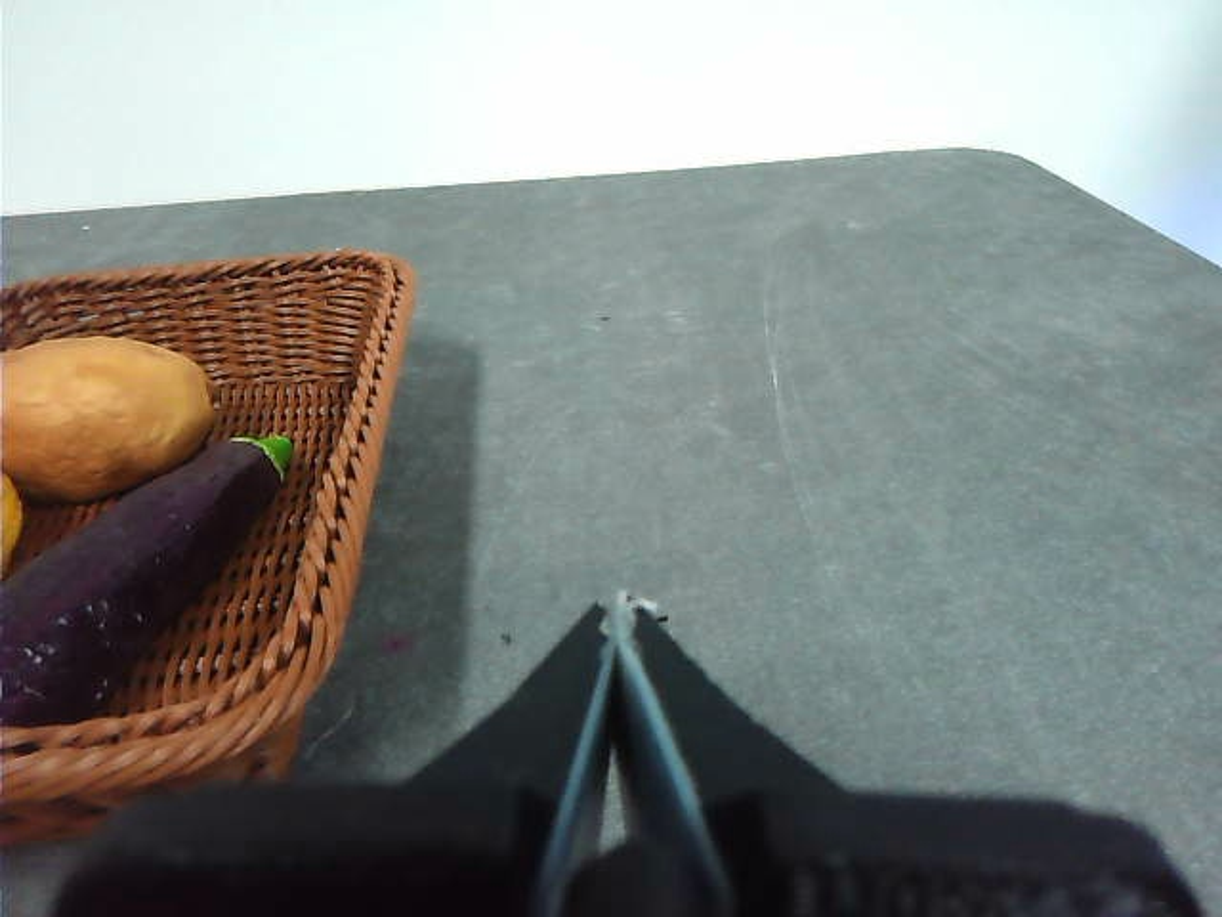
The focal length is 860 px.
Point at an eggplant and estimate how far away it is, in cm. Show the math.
Position in the image: (90, 602)
Endpoints: (82, 528), (180, 611)
Size in pixels = √((180 - 82)² + (611 - 528)²) = 128 px
True size ≈ 3.9 cm
Depth = focal length × true size / size in pixels = 860 × 3.9 / 128 = 26.2 cm
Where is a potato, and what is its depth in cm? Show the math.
Position in the image: (104, 411)
Endpoints: (106, 337), (106, 493)
Size in pixels = 493 - 337 = 156 px
True size ≈ 6.0 cm
Depth = focal length × true size / size in pixels = 860 × 6.0 / 156 = 33.1 cm
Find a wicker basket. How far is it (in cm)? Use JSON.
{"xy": [298, 335], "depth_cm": 41.3}
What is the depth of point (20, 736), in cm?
18.5
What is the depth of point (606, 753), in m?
0.11
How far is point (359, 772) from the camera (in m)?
0.25
